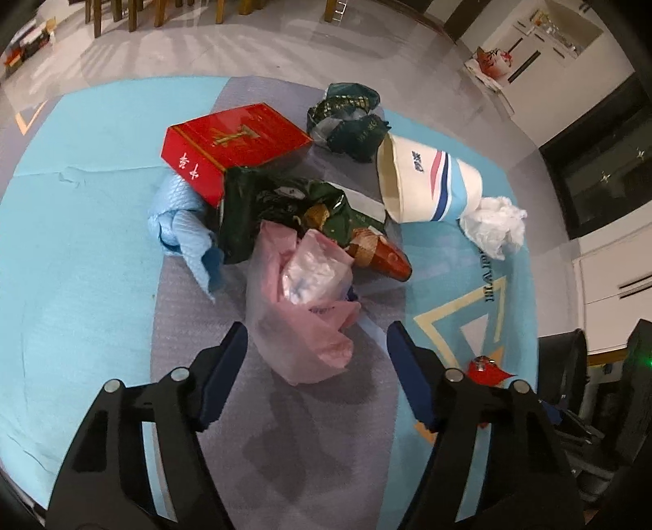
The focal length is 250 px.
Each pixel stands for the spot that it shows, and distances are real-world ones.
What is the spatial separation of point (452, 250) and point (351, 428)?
0.546 feet

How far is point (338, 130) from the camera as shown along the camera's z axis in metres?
0.158

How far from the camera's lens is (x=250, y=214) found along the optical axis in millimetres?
113

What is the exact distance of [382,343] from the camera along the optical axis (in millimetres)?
159

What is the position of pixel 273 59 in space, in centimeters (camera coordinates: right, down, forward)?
(-14.9, -71.8, 65.8)

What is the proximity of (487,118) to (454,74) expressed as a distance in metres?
0.433

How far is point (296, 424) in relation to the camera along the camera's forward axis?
130mm

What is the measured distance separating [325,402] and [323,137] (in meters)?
0.180

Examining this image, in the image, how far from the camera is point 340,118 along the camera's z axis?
0.155 meters

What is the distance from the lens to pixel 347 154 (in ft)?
0.618

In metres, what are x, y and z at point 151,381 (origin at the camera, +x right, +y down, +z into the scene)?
(-0.097, 0.070, 0.112)

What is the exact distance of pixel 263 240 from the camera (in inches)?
4.43

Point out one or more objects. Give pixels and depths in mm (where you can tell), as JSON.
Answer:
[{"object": "blue cloth", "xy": [179, 220], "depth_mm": 106}, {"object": "white paper cup", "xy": [428, 183], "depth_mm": 167}, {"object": "white crumpled bag", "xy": [493, 224], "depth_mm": 177}, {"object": "pink plastic bag", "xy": [301, 301], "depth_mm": 98}, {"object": "blue rug", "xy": [82, 253]}, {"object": "grey tiled floor", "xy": [244, 49]}]

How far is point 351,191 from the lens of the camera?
0.591 ft

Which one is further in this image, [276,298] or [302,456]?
[302,456]

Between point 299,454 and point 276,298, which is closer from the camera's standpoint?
point 276,298

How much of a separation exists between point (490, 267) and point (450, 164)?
0.379 ft

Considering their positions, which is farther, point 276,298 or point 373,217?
point 373,217
